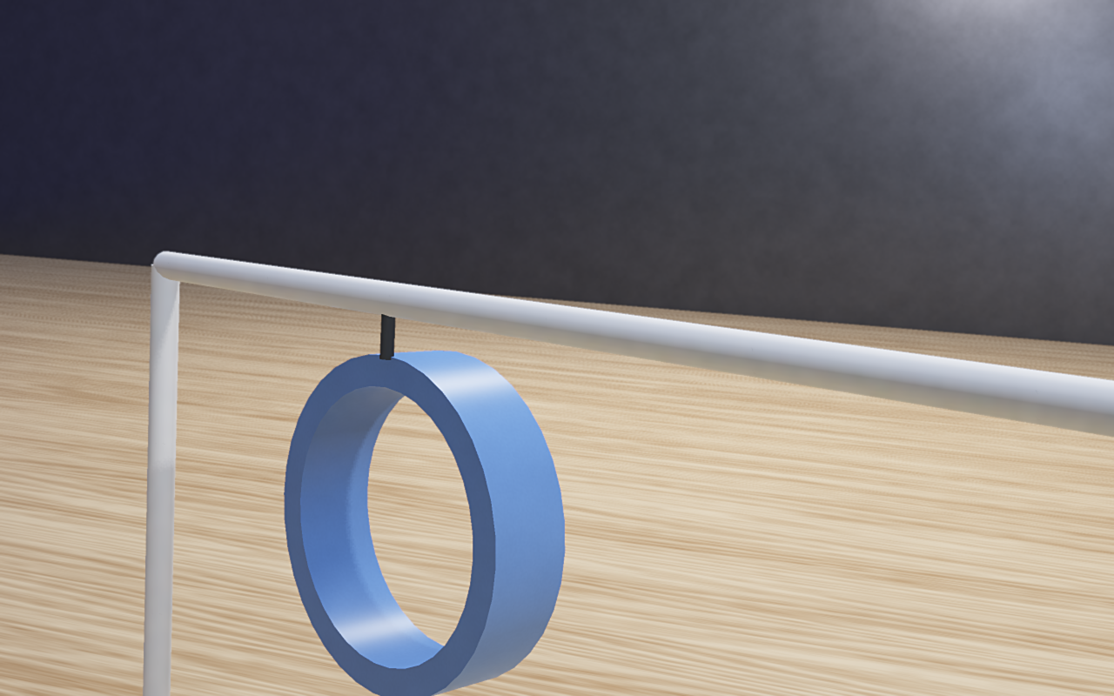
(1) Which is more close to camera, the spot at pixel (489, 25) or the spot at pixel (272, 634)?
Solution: the spot at pixel (272, 634)
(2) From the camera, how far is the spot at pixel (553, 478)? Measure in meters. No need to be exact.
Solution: approx. 0.3 metres
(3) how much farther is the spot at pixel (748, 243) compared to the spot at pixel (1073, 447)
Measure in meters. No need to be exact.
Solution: approx. 1.6 metres
